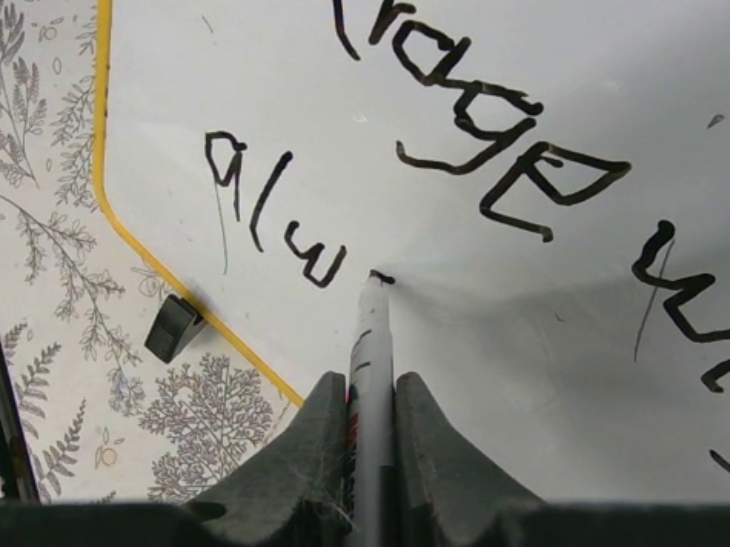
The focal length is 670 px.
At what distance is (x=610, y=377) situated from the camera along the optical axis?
0.527 ft

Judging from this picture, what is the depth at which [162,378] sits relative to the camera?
0.969 feet

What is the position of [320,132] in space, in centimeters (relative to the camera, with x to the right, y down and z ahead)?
(-1.2, -3.7, 18.0)

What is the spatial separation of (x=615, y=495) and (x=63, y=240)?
0.845 feet

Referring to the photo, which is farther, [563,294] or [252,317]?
[252,317]

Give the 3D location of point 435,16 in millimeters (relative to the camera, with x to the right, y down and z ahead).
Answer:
(15, -54, 143)

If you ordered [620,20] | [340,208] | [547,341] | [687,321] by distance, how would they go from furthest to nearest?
[340,208]
[547,341]
[687,321]
[620,20]

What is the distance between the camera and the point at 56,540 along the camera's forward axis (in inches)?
1.28

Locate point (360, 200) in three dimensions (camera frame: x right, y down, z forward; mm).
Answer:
(-1, -20, 183)

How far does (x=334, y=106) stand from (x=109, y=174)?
0.12 m

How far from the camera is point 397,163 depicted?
0.17 meters

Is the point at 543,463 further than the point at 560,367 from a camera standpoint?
Yes

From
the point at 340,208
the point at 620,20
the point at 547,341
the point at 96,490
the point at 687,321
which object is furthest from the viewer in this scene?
the point at 96,490

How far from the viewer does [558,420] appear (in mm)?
178

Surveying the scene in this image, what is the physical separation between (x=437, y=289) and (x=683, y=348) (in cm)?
6.4

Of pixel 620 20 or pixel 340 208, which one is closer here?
pixel 620 20

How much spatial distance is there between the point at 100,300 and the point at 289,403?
10.0 cm

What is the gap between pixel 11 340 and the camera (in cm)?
30.9

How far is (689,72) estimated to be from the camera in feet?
0.39

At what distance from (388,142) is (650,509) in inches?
5.60

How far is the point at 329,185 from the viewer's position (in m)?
0.19

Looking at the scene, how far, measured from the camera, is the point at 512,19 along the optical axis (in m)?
0.13

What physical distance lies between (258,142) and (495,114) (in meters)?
0.08
